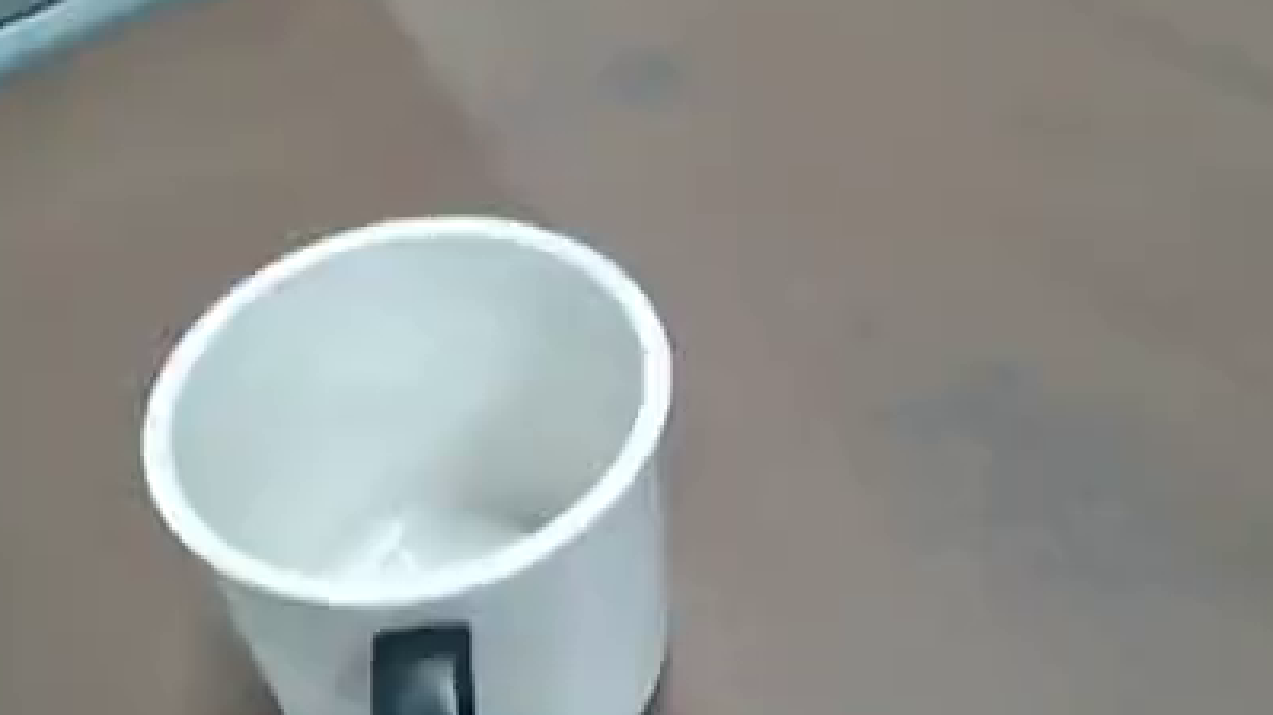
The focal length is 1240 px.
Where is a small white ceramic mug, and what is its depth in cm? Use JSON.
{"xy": [400, 438], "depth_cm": 28.3}
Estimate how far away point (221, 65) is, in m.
0.48
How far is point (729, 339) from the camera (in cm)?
34.4
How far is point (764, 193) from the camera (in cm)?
38.8
